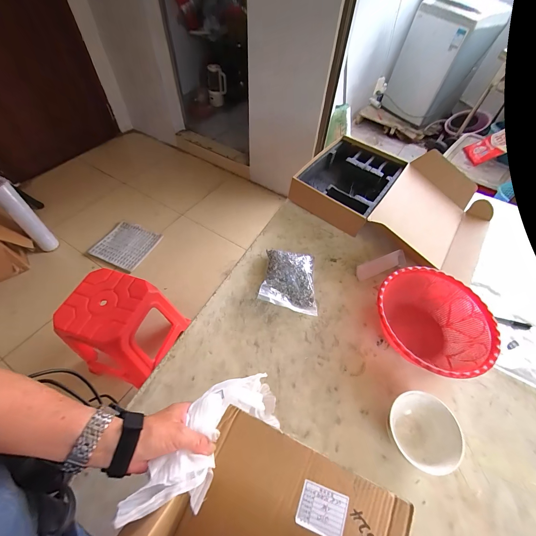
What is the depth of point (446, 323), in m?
0.567
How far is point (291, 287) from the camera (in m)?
0.671
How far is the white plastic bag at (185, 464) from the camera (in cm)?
37.7
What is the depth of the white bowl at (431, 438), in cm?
49.9
